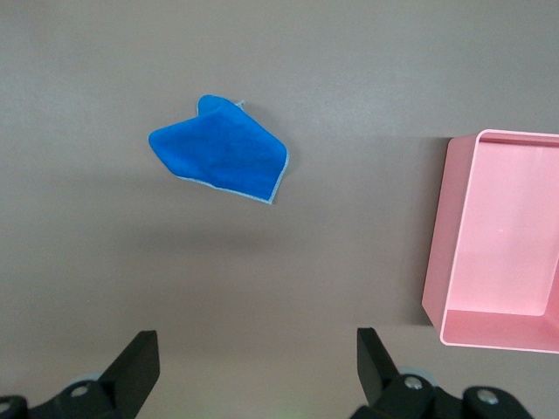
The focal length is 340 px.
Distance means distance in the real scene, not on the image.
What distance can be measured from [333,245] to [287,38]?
341 millimetres

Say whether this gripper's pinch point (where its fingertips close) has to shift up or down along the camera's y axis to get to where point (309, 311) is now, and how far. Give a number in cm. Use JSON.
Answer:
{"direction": "down", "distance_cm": 12.3}

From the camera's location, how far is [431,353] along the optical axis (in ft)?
2.046

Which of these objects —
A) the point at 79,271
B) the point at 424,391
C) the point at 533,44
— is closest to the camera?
the point at 424,391

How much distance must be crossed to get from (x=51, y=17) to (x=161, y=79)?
0.620ft

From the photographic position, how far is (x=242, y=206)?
576mm

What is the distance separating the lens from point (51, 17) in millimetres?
521

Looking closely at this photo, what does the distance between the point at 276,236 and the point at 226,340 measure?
22.6 centimetres

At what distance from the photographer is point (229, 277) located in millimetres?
605

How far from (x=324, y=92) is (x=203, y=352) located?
516mm

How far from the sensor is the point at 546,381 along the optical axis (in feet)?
2.061

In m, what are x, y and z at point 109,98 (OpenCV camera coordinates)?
(-0.279, -0.183, 0.544)

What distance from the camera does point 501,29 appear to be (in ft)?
1.648

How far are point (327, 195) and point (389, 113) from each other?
163mm

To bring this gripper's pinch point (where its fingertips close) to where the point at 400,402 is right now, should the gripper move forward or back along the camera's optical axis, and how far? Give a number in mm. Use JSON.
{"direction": "back", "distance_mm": 69}

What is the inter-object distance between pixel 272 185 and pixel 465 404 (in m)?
0.477

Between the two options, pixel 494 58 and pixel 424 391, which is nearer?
pixel 424 391

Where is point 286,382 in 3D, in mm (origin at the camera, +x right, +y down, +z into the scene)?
(10, 332, 649)

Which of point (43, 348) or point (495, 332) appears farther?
point (43, 348)

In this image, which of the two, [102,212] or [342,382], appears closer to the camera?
[102,212]

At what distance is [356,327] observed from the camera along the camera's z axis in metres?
0.618

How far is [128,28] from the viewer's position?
52.0cm

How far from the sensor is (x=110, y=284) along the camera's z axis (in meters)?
0.616

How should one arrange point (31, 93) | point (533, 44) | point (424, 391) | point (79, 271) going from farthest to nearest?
point (79, 271) → point (31, 93) → point (533, 44) → point (424, 391)

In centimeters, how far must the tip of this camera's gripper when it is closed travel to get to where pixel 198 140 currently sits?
42.3

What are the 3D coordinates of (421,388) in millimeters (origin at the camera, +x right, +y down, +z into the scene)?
(42, 53, 100)

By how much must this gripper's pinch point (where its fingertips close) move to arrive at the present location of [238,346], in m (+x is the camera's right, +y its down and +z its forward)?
(-0.071, 0.195, 0.471)
